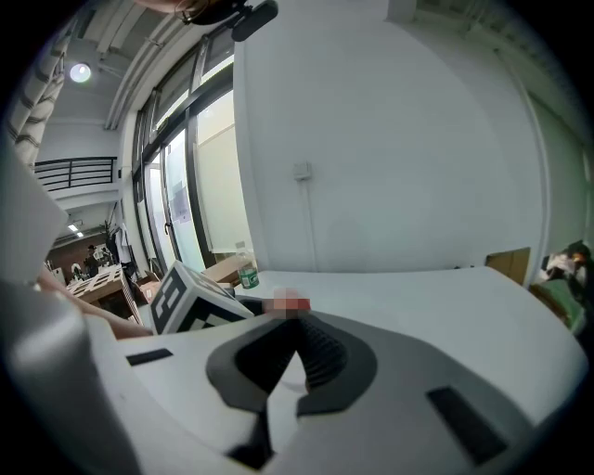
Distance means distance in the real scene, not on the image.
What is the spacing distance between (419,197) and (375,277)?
0.416 metres

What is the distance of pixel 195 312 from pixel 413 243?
776 mm

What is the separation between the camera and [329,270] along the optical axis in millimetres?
718

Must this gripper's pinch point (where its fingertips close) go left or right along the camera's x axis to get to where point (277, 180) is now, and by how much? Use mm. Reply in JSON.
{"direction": "left", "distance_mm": 106}

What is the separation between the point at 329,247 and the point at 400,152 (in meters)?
0.558

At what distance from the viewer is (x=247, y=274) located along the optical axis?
0.455 meters

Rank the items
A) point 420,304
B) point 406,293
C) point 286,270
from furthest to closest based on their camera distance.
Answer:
point 286,270 > point 406,293 > point 420,304

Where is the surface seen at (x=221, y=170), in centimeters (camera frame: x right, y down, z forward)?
(-72.4, -64.9, 113.7)

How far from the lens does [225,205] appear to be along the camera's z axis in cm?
121.2

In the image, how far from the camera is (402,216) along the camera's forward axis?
1.798 ft

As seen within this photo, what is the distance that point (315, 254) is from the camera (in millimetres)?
725

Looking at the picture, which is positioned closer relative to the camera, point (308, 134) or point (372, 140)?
point (372, 140)

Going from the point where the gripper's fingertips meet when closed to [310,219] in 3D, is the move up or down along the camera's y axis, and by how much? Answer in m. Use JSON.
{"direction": "up", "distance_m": 0.153}

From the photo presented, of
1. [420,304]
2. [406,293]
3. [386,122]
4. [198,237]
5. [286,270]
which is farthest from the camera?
[198,237]

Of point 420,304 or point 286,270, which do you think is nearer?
point 420,304

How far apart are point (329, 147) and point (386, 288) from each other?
640 mm

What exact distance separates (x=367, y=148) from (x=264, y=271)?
0.817 meters

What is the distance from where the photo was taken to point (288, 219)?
725mm

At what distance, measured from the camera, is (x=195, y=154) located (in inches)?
46.72

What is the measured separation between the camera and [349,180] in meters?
0.589

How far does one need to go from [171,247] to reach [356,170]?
2375mm

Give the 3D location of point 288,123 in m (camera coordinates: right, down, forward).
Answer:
(-0.054, -0.591, 0.596)

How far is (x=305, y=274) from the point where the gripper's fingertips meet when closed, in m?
0.575

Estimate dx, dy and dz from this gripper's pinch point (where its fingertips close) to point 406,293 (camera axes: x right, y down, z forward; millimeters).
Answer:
(360, 124, 268)

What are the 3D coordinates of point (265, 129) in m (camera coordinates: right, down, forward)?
(-0.177, -0.596, 0.634)

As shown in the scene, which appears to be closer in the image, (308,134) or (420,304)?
(420,304)

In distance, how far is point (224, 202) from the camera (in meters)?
1.209
